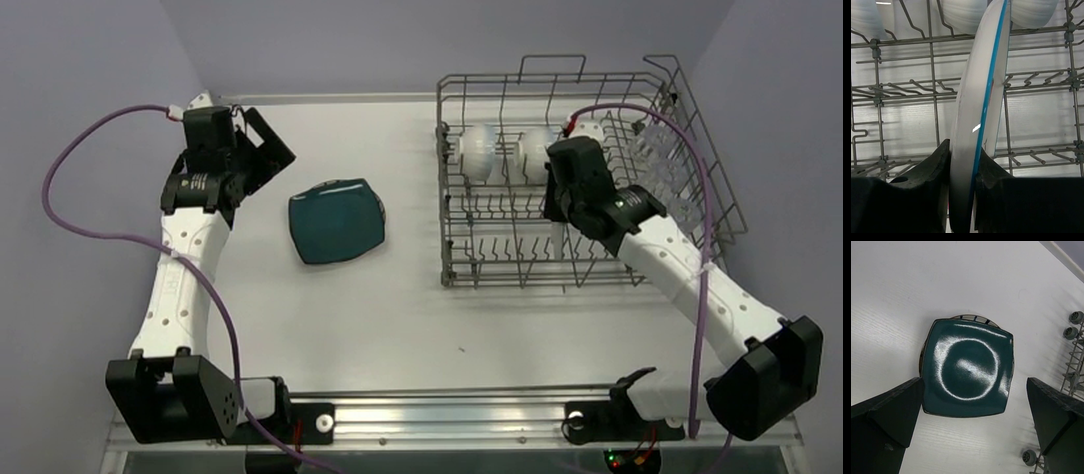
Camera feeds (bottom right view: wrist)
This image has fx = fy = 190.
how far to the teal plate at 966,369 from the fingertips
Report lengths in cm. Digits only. 20.8
